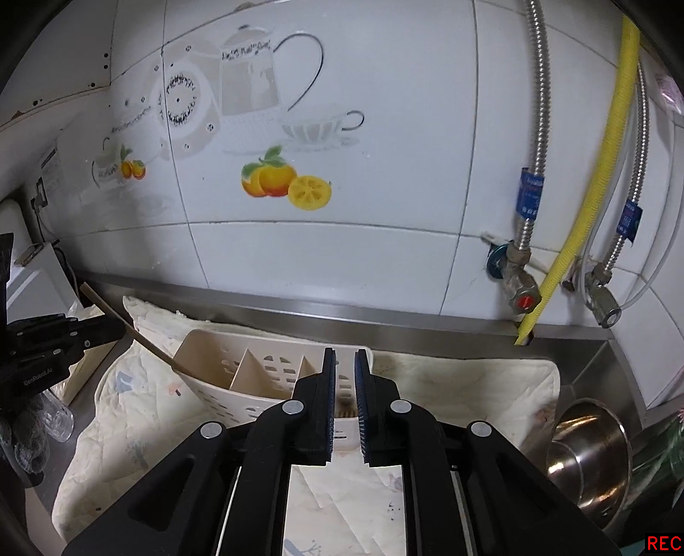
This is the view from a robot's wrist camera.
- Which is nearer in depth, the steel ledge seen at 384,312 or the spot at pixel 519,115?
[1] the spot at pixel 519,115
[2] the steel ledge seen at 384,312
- [1]
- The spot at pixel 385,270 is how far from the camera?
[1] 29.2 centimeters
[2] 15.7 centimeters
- [1]
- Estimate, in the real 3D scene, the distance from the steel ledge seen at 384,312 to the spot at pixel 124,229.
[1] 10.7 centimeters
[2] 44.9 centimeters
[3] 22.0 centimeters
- [2]
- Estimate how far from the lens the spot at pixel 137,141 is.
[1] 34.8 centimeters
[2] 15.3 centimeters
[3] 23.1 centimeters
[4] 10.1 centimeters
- [3]
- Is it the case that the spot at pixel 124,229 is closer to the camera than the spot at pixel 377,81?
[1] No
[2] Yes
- [1]
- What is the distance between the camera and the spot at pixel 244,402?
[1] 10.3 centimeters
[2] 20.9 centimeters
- [2]
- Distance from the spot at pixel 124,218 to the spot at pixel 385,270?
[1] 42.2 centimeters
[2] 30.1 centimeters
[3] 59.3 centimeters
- [1]
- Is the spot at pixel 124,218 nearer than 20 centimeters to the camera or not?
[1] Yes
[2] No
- [2]
